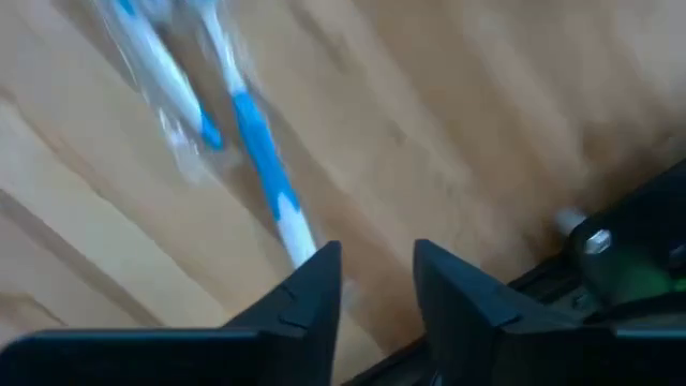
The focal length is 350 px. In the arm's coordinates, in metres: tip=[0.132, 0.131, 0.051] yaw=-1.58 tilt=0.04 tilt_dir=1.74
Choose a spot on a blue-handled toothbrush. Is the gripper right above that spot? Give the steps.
Blue-handled toothbrush: at (257, 161)
Going straight down, the gripper lands at: (376, 184)
Offset right in the image ≈ -0.055 m
Offset up in the image ≈ 0.011 m
Image right, in the arm's axes = (cos(yaw), sin(yaw)) = (cos(-1.58), sin(-1.58)) = (-0.009, -1.000)
Image up, in the arm's axes = (-sin(yaw), cos(yaw)) = (1.000, -0.009)
Move = offset right × image right + offset up × image up = -0.055 × (-0.009, -1.000) + 0.011 × (1.000, -0.009) = (0.011, 0.055) m
Goal = tip + move = (0.132, 0.131) + (0.011, 0.055) = (0.143, 0.186) m
Length of the move = √(0.011² + 0.055²) = 0.056 m
Lined up (within 0.02 m)? 0.056 ≥ 0.02, so no
